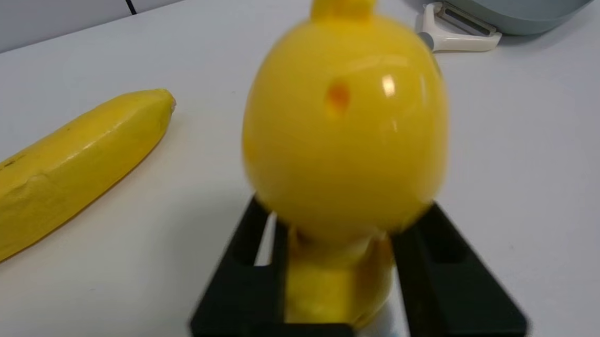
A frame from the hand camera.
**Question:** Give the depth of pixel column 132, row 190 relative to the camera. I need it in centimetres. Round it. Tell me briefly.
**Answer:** The estimated depth of pixel column 132, row 190 from the camera is 20cm.

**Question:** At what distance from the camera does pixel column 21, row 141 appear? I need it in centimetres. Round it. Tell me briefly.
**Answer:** From the lens, pixel column 21, row 141 is about 22cm away.

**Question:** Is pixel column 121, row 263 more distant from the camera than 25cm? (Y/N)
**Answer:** N

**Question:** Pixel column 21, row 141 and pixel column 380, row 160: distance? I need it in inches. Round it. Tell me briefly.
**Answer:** Pixel column 21, row 141 and pixel column 380, row 160 sit about 10in from each other.

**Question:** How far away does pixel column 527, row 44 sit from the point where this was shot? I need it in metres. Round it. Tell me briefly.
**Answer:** In this image, the depth of pixel column 527, row 44 is roughly 0.26m.

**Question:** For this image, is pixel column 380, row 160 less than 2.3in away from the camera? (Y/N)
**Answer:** N

